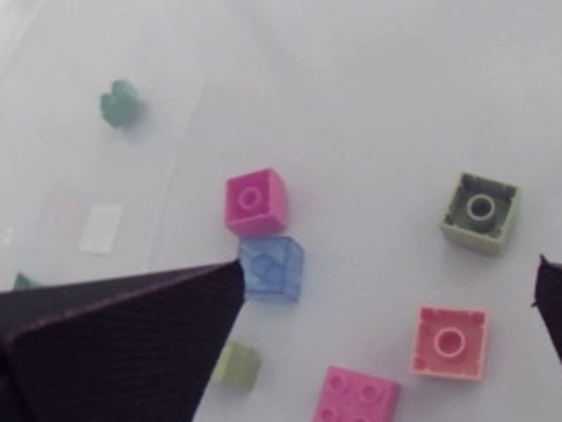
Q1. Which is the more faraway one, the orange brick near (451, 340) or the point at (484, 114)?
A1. The point at (484, 114)

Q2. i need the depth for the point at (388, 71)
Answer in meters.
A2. 0.30 meters

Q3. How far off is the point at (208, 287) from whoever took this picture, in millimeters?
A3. 95 millimeters

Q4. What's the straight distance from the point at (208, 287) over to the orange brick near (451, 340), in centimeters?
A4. 14 centimeters

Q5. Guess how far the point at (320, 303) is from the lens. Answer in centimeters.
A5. 25 centimeters

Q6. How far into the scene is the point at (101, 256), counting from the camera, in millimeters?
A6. 270 millimeters

